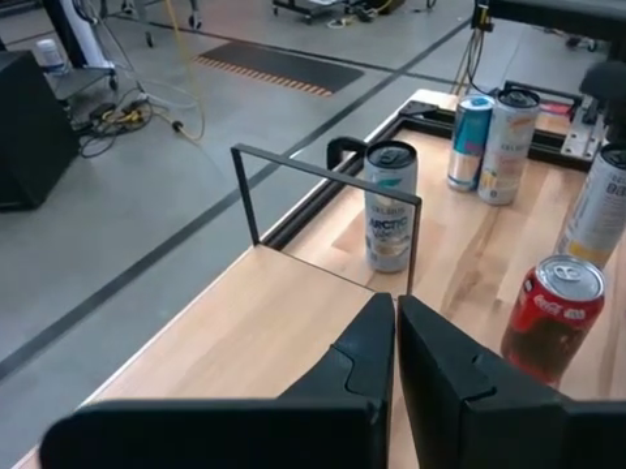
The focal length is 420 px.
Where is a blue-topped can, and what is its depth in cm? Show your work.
Pixel: (472, 121)
Edge pixels: (462, 191), (476, 96)
Apparent size = sqrt((476 - 462)**2 + (191 - 96)**2) = 96 px
Real size ~ 13.9 cm
Depth = focal length * real size / apparent size = 420 * 13.9 / 96 = 60.8 cm
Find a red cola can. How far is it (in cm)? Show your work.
Pixel: (558, 305)
Edge pixels: (519, 295), (586, 334)
Apparent size = sqrt((586 - 519)**2 + (334 - 295)**2) = 78 px
Real size ~ 6.3 cm
Depth = focal length * real size / apparent size = 420 * 6.3 / 78 = 33.9 cm
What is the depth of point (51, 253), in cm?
180.3
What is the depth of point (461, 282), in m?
0.515
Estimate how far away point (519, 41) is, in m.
3.543
